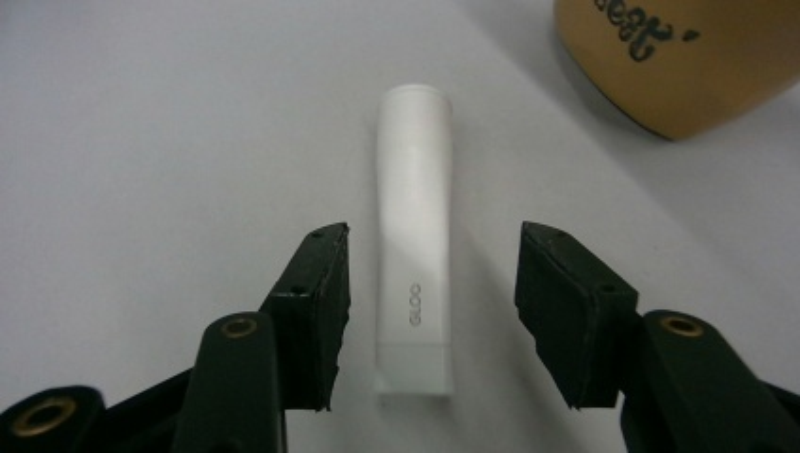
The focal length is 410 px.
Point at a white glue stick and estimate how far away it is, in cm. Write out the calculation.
Pixel: (416, 142)
Opposite edges: (414, 85), (414, 391)
Size in the image = 391 − 85 = 306 px
Real size ≈ 9.7 cm
Depth = focal length × real size ÷ size in the image = 410 × 9.7 ÷ 306 = 13.0 cm
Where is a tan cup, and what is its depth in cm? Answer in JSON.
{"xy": [687, 61], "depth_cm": 11.0}
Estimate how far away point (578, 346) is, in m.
0.072
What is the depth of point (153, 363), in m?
0.122
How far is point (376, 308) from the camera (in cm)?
12.1
